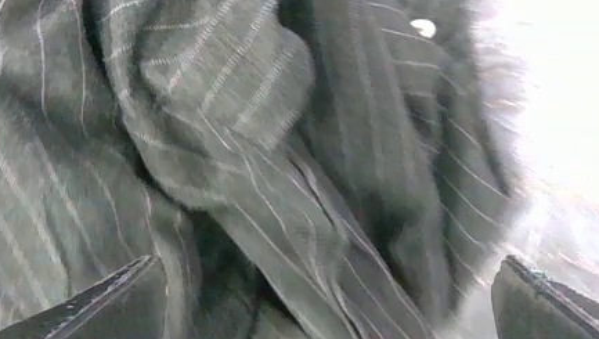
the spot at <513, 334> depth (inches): 5
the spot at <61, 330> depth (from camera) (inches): 4
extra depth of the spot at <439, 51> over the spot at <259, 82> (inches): 3
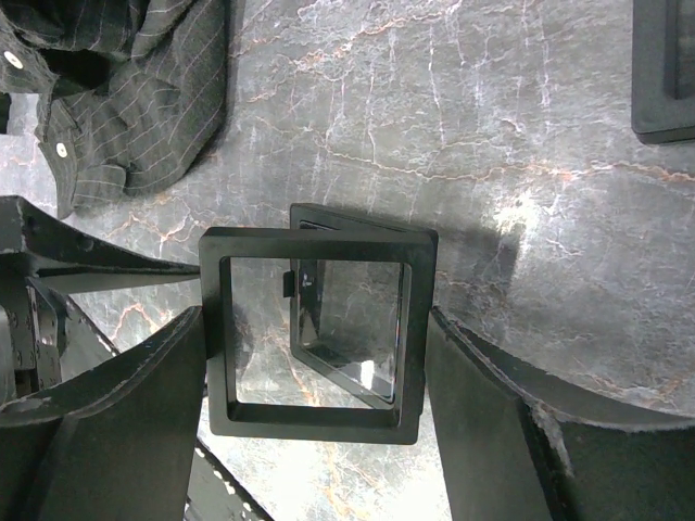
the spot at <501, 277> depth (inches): 6
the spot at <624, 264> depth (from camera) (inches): 5
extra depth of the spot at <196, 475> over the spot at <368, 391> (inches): 5
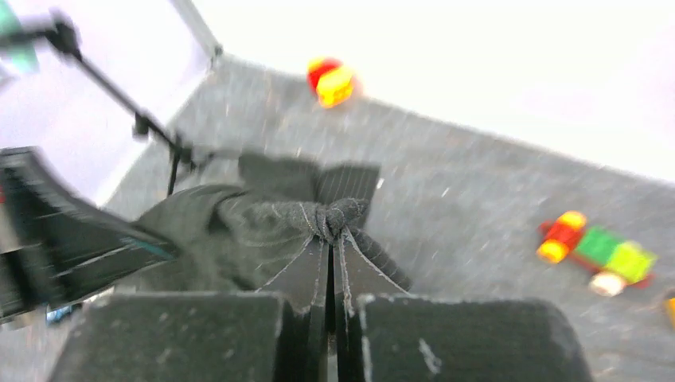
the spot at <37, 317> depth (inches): 8
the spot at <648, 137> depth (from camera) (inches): 17
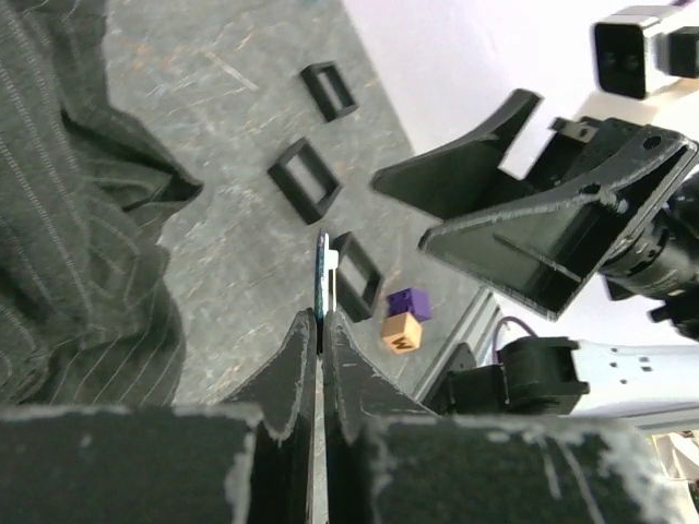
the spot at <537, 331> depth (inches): 33
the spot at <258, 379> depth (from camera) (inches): 4
